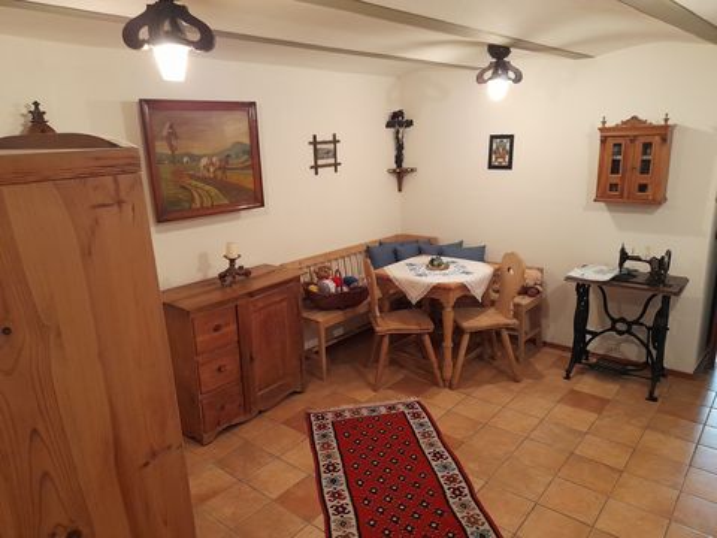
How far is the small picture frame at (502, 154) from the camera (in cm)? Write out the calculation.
Edge pixels: (500, 134), (500, 170)
Actual size: about 30.7 cm
Size in the image = 170 - 134 = 36 px
Focal length: about 520 px
Depth = focal length * actual size / size in the image = 520 * 30.7 / 36 = 443.4 cm
